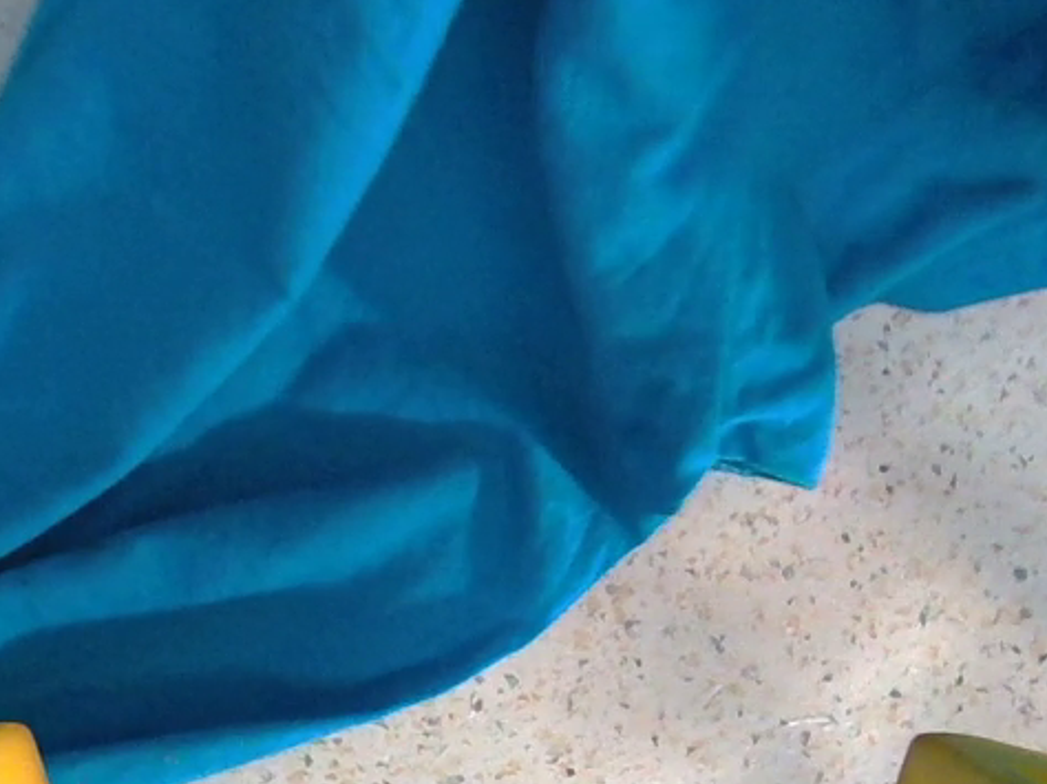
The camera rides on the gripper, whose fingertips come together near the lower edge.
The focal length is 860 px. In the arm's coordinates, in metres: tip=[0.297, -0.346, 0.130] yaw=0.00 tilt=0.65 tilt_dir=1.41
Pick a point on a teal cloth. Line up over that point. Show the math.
Teal cloth: at (358, 274)
Going straight down, the gripper lands at: (414, 690)
Offset right in the picture ≈ -0.015 m
Offset up in the picture ≈ 0.100 m
Picture right, in the arm's axes = (cos(yaw), sin(yaw)) = (cos(0.00), sin(0.00)) = (1.000, 0.000)
Picture up, in the arm's axes = (-sin(yaw), cos(yaw)) = (0.000, 1.000)
Move = offset right * picture right + offset up * picture up = -0.015 * (1.000, 0.000) + 0.100 * (0.000, 1.000) = (-0.015, 0.100) m
New position = tip + move = (0.297, -0.346) + (-0.015, 0.100) = (0.282, -0.246) m
Length of the move = sqrt((-0.015)^2 + 0.100^2) = 0.101 m
Lined up before the move (within 0.02 m)? 0.101 >= 0.02, so no
